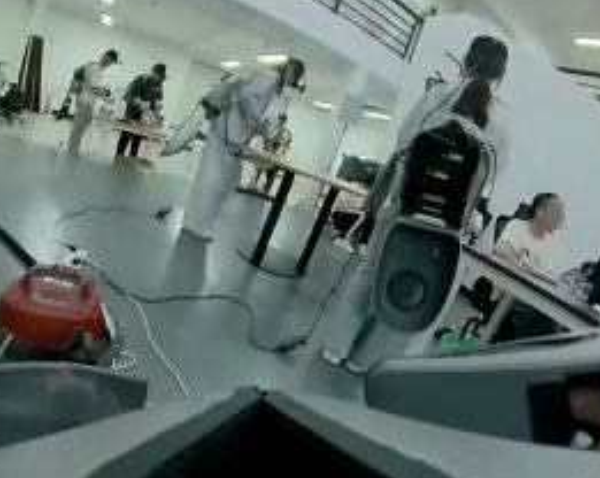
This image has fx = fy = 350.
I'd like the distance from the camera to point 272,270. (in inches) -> It's 95.8 in away.
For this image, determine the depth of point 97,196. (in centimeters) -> Its depth is about 244.4 cm.
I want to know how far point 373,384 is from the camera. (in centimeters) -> Its depth is about 12.9 cm.
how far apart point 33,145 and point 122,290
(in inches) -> Roughly 114.4 in in a straight line.
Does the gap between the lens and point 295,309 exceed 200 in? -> no
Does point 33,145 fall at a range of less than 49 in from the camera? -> no
